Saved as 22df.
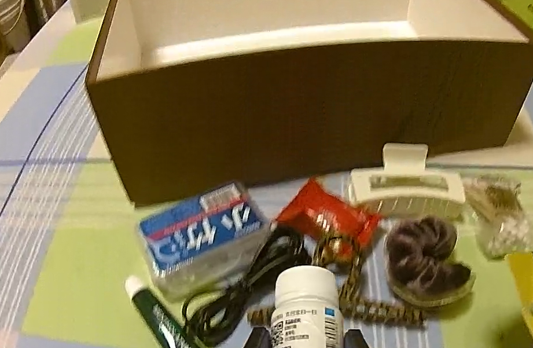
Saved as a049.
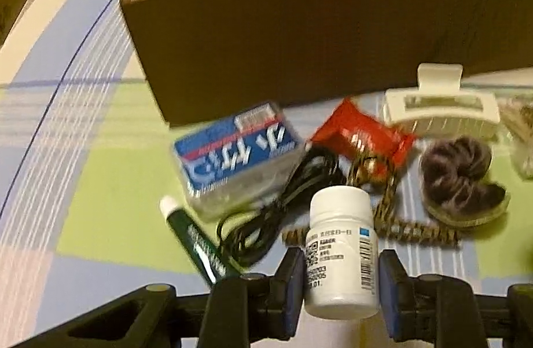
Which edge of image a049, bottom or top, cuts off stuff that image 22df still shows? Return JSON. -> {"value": "top"}
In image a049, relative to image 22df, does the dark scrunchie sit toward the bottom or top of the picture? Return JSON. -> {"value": "top"}
